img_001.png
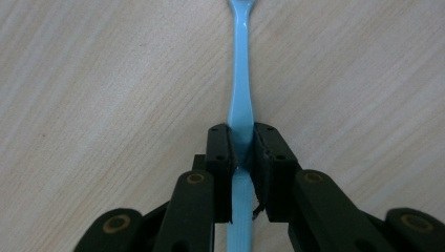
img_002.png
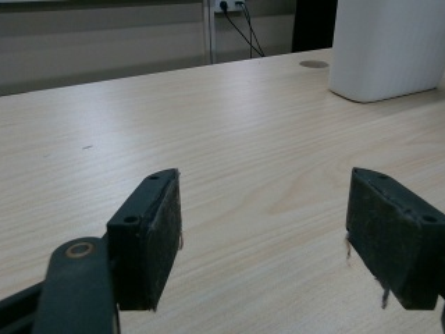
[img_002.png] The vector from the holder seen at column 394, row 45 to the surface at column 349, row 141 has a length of 5 inches.
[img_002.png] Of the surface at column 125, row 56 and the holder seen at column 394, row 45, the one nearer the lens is the holder seen at column 394, row 45.
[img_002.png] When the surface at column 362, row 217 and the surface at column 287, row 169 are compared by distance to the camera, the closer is the surface at column 362, row 217.
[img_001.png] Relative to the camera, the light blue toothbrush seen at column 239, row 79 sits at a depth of 4 inches.
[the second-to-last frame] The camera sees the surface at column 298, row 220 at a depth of 3 inches.
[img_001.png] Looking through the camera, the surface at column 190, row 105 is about 4 inches away.
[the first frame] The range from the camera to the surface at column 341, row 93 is 4 inches.
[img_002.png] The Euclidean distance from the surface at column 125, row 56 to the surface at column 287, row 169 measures 57 inches.
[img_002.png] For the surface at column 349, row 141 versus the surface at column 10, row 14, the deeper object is the surface at column 10, row 14.
